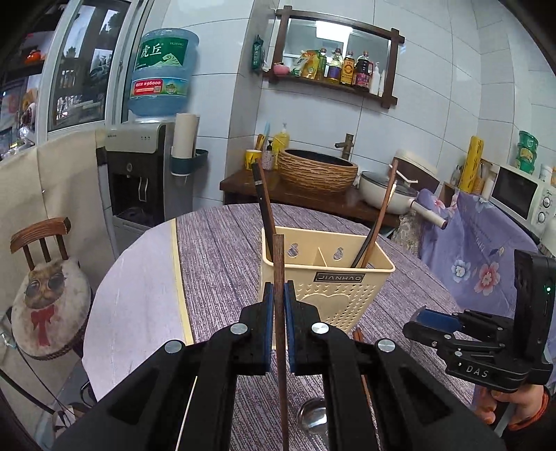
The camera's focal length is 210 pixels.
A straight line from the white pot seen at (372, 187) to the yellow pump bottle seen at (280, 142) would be 57.0cm long.
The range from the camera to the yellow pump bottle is 110.0cm.
